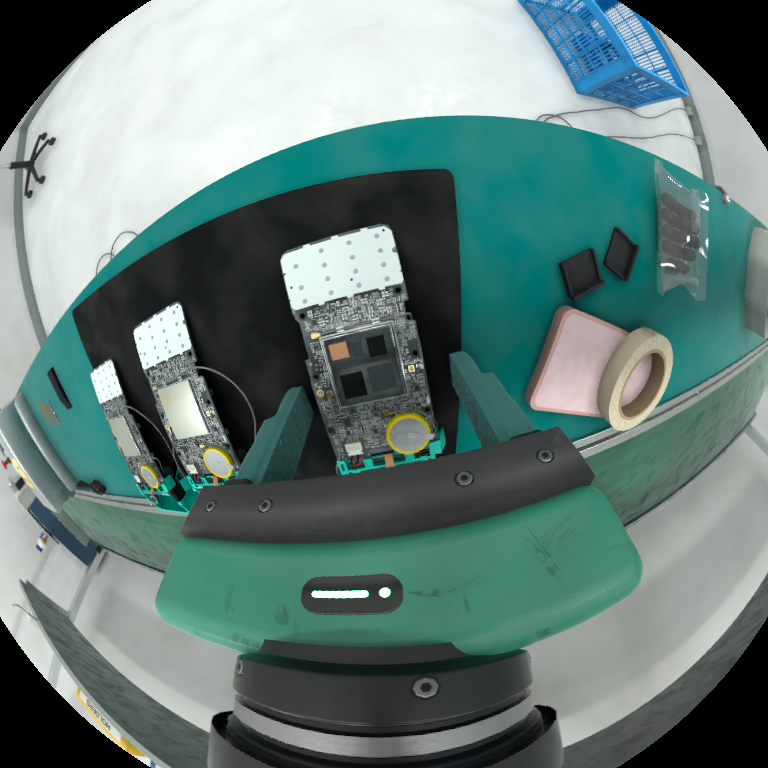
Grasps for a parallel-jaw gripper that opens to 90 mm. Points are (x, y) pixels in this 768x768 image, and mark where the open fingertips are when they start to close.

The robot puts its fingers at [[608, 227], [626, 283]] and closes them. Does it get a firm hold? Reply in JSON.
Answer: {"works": false, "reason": "slips"}

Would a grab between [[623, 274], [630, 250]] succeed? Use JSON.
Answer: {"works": false, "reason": "too_narrow"}

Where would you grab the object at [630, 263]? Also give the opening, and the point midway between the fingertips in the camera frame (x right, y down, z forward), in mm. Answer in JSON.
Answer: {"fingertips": [[607, 243], [635, 270]], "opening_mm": 38, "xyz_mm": [162, -86, 118]}

